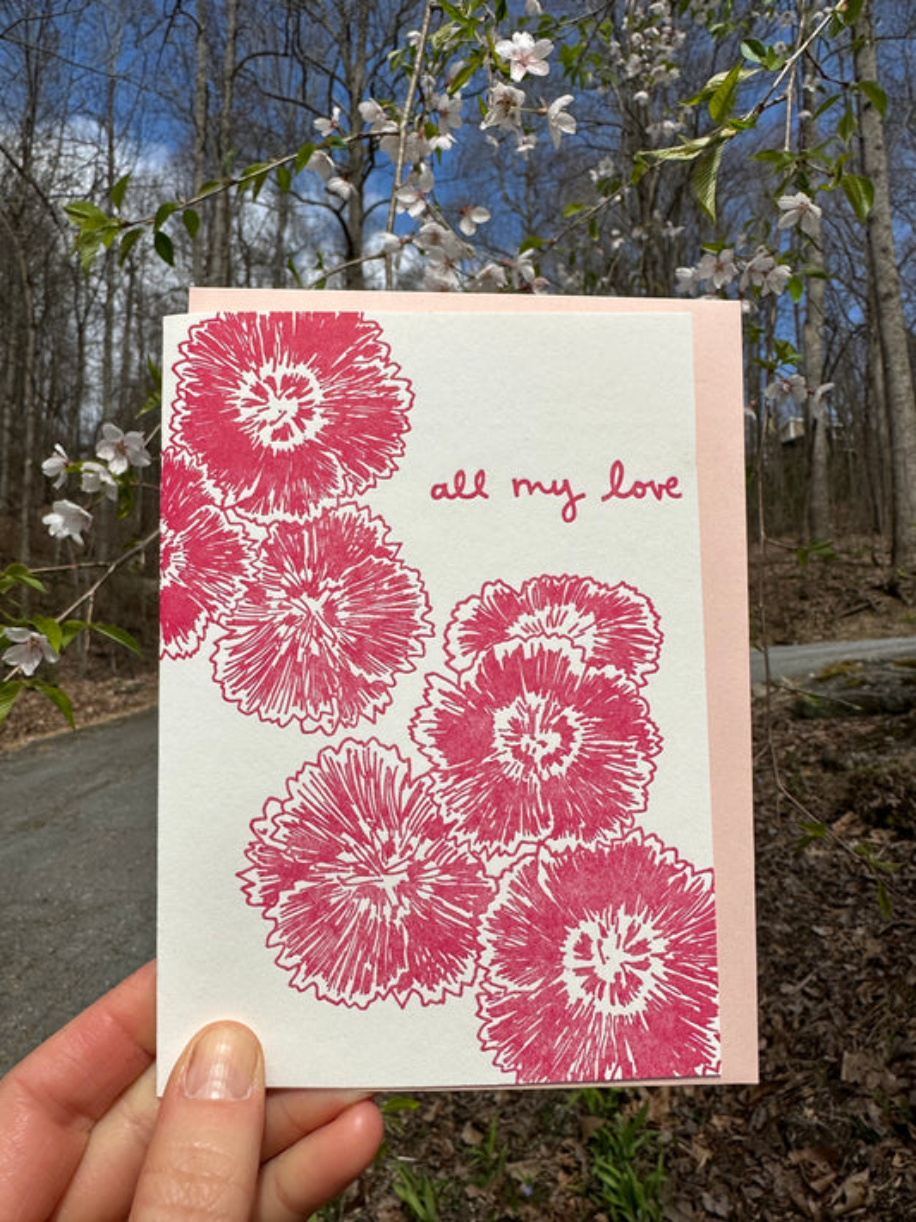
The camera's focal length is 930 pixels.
The depth of the light pink envelope seen at (712, 571) is 15.3 centimeters.
The depth of the greeting card seen at (456, 690) is 14.7 centimeters.
The depth of the spot at pixel (392, 796) is 14.7 centimeters.
The depth of the spot at pixel (617, 501) is 15.0 centimeters.
